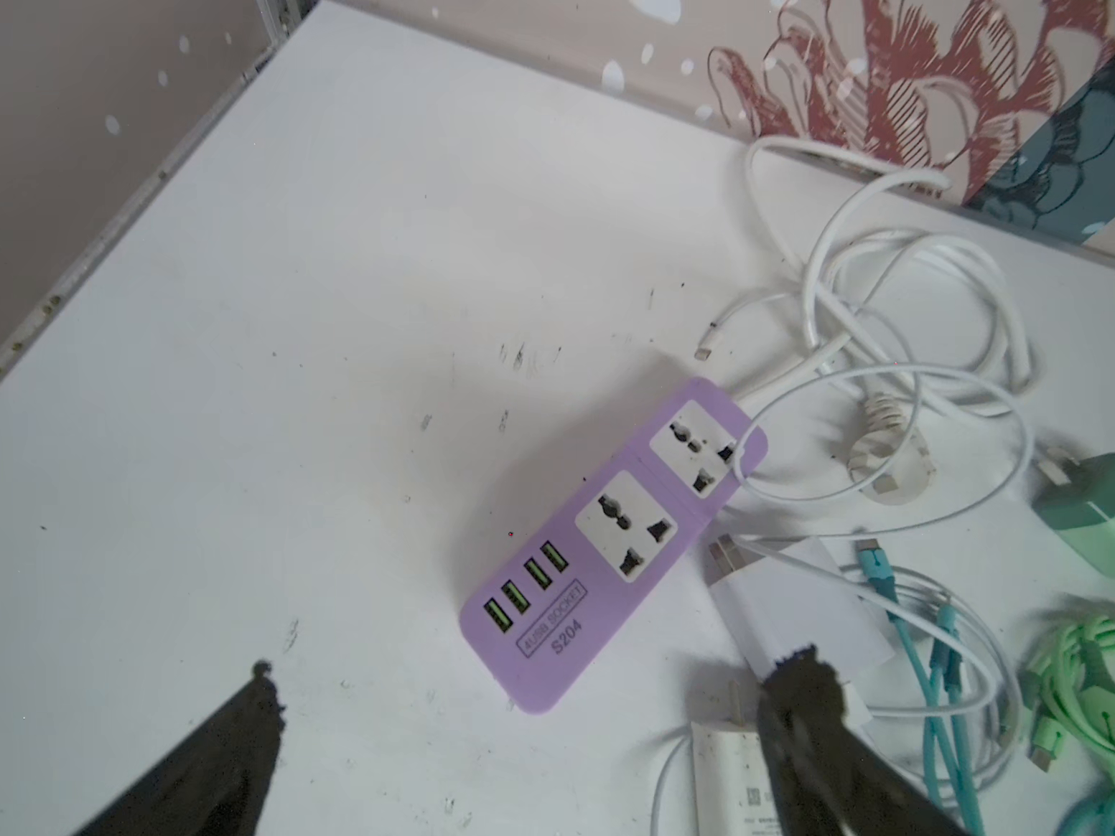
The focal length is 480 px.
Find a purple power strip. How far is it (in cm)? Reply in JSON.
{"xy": [544, 614], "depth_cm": 19.3}
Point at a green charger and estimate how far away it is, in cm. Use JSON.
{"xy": [1085, 512], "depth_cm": 23.9}
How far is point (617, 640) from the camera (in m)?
0.221
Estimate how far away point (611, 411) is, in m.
0.261
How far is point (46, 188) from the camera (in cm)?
29.0
